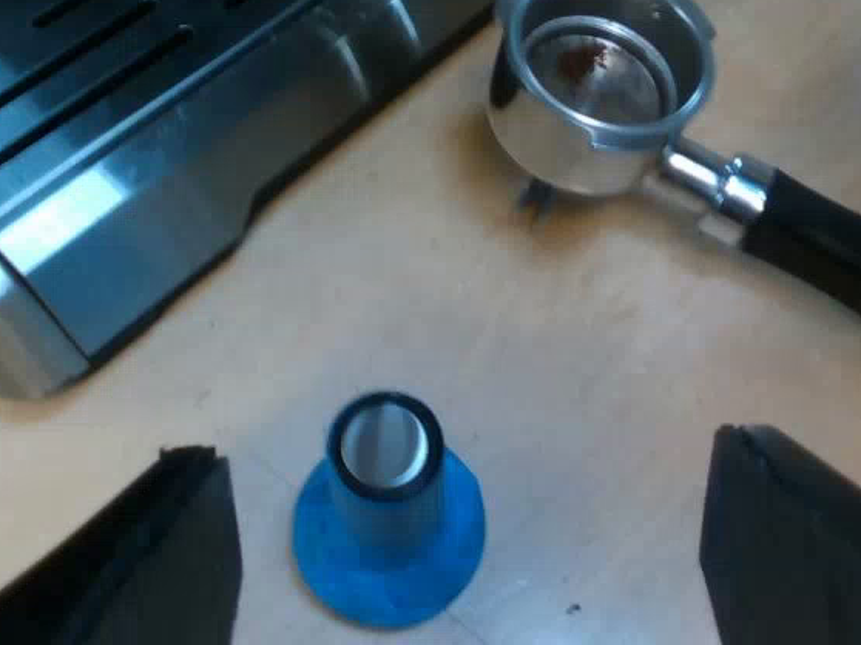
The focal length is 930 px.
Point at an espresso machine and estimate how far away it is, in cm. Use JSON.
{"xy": [170, 104], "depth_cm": 25.2}
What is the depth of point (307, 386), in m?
0.274
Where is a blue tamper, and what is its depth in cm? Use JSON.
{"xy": [386, 516], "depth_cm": 19.4}
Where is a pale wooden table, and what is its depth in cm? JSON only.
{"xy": [557, 337], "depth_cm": 28.6}
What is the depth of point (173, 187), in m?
0.251
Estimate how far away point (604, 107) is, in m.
0.273
